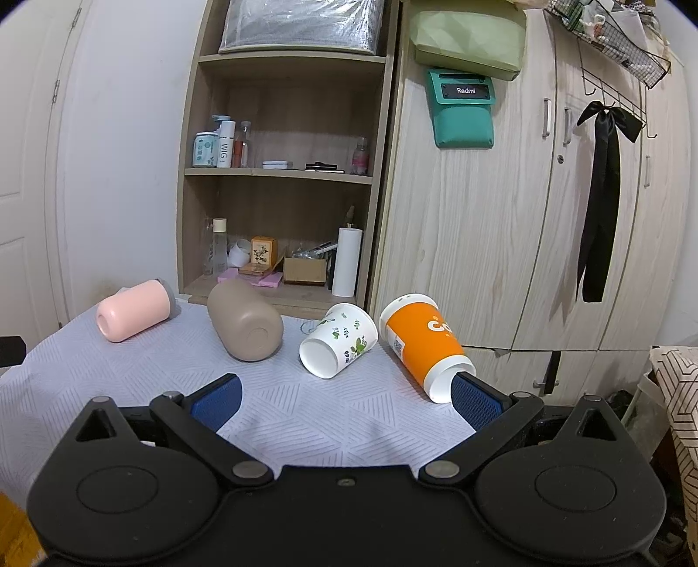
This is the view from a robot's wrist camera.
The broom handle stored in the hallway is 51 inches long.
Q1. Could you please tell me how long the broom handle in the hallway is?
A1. The broom handle in the hallway is 51 inches long.

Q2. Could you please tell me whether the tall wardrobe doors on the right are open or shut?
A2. The tall wardrobe doors are shut.

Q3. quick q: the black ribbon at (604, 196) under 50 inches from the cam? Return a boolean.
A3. True

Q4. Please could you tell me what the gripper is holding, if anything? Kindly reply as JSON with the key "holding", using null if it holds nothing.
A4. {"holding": null}

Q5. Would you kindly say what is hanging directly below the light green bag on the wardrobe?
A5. A teal pouch labelled Redmi is hanging below the light green bag.

